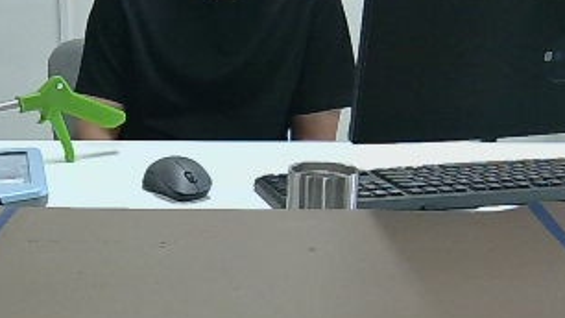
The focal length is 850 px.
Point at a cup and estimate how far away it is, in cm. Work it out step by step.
Pixel: (318, 185)
Edges: (288, 184), (357, 184)
Apparent size = 357 - 288 = 69 px
Physical size ≈ 5.5 cm
Distance from the camera = focal length * physical size / apparent size = 850 * 5.5 / 69 = 67.8 cm
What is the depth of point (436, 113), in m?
0.727
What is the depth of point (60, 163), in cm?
121.7
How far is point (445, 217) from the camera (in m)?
0.640
